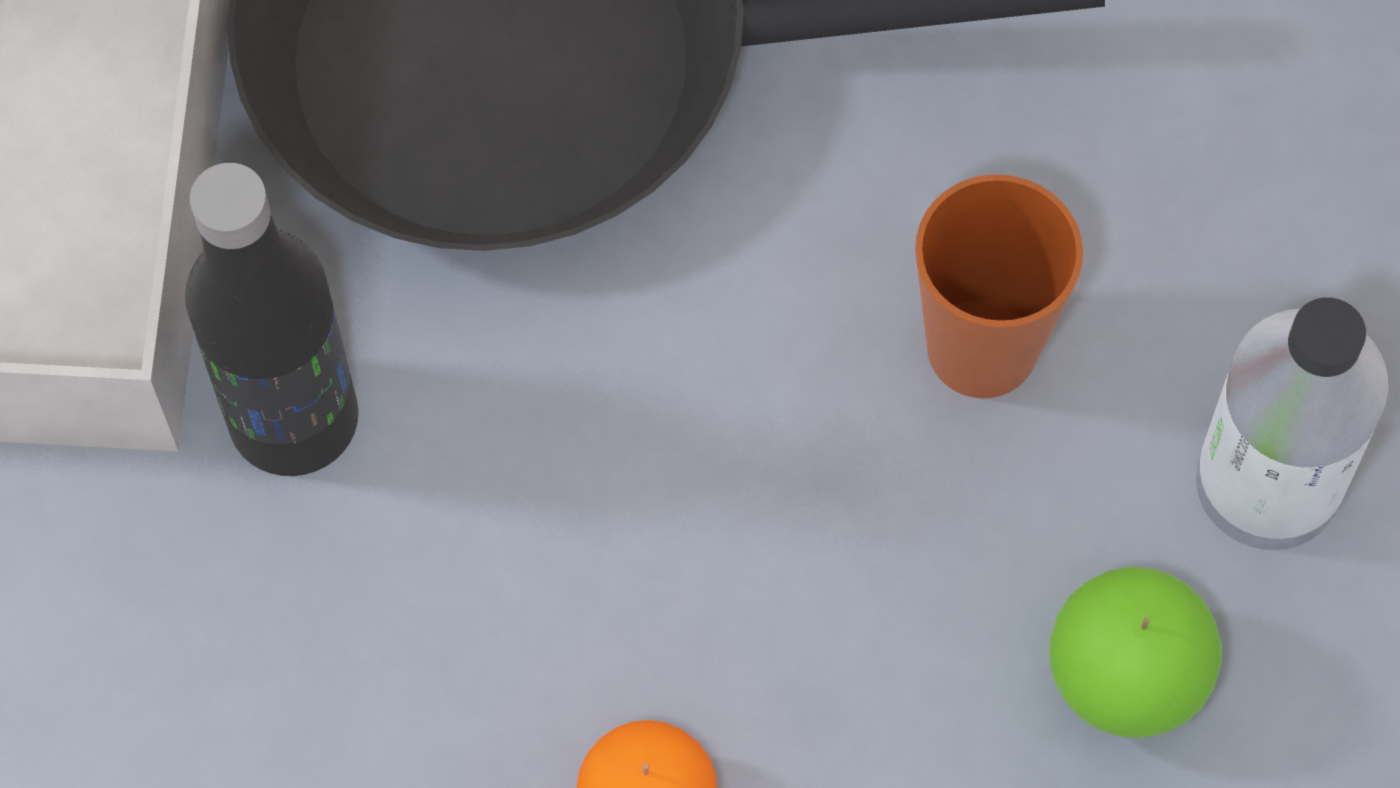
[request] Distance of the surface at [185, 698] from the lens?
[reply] 1.56 m
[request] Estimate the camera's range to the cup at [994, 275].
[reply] 1.61 m
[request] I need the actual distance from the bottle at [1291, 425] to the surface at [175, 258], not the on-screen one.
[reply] 0.50 m
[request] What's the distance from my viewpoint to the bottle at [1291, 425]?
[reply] 1.47 m
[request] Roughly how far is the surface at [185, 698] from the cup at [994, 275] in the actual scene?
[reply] 0.41 m
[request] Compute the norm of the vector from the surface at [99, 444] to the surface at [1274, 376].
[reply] 0.53 m
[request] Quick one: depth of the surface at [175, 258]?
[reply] 1.57 m
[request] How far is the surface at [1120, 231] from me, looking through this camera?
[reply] 1.64 m
